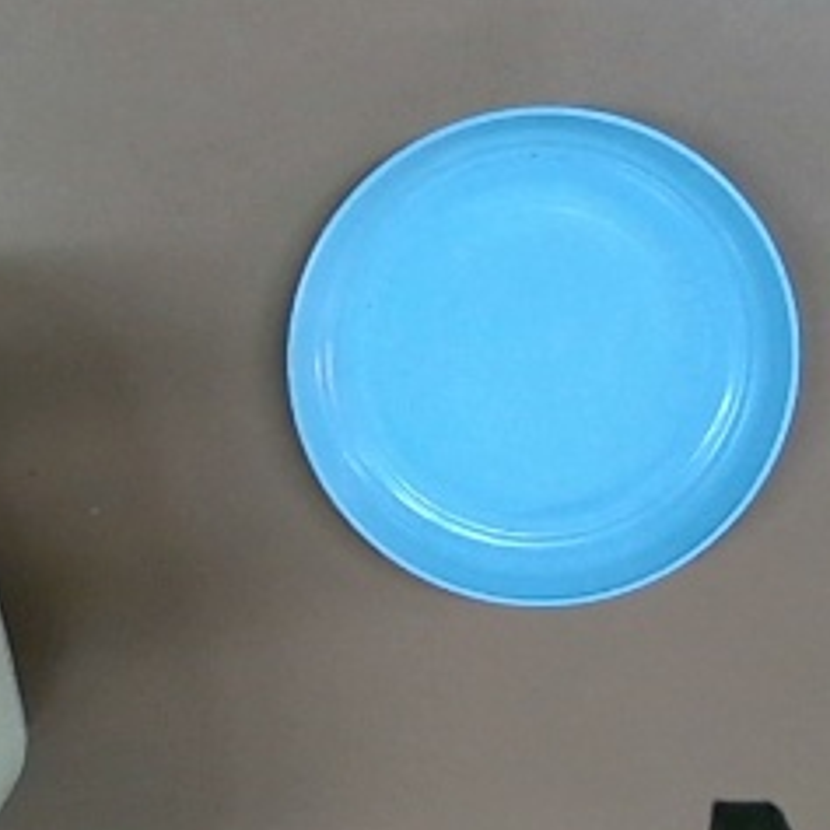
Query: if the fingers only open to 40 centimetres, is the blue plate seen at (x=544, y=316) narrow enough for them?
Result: Yes.
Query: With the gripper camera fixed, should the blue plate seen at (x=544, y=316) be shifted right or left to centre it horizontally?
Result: Left.
